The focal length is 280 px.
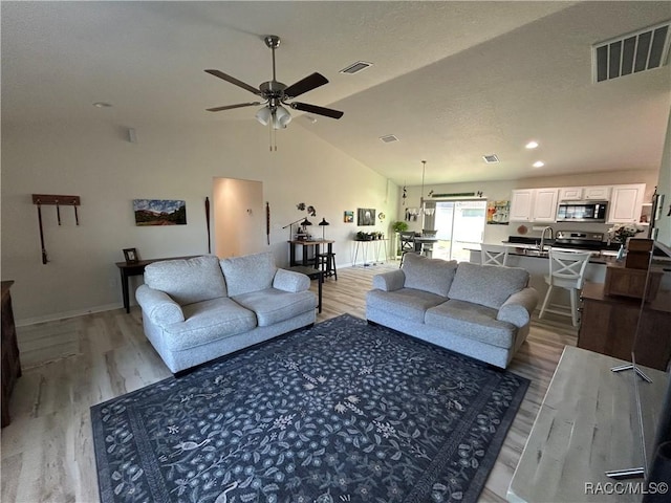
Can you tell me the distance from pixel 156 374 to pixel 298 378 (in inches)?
51.9

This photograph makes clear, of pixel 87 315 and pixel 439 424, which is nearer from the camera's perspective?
pixel 439 424

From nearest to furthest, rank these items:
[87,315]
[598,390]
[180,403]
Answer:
[598,390] → [180,403] → [87,315]

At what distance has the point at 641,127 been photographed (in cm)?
399

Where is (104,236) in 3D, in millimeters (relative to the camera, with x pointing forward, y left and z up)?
(4109, 3451, 227)

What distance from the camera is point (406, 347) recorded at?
307cm

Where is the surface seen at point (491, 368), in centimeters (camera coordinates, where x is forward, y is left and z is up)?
(266, -151, -113)

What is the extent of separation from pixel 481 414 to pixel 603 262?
3.17 metres

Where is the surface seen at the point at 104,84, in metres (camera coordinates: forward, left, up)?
(2.87, 2.41, 1.74)

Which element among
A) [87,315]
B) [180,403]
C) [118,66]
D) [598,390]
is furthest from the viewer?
[87,315]

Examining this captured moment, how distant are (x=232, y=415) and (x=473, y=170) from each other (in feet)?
23.2

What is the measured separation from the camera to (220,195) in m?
6.55

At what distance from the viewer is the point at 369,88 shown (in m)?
4.18

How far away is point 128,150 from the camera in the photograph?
4.18 meters

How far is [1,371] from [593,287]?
5283mm

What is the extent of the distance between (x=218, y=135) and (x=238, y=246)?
256 centimetres

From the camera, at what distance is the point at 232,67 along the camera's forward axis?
293 centimetres

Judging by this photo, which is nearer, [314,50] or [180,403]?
[180,403]

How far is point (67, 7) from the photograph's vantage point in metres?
1.86

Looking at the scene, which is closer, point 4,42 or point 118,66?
point 4,42

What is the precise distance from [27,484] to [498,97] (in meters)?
5.76

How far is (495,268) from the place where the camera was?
323cm

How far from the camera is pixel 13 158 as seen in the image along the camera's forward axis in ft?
11.1
